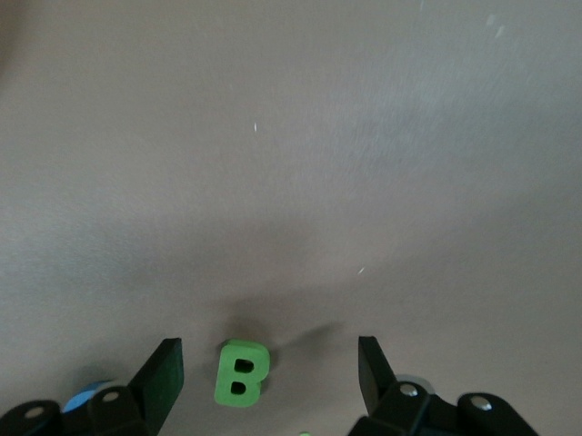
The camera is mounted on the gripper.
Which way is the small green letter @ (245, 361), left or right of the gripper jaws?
left
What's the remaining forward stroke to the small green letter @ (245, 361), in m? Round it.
0.01
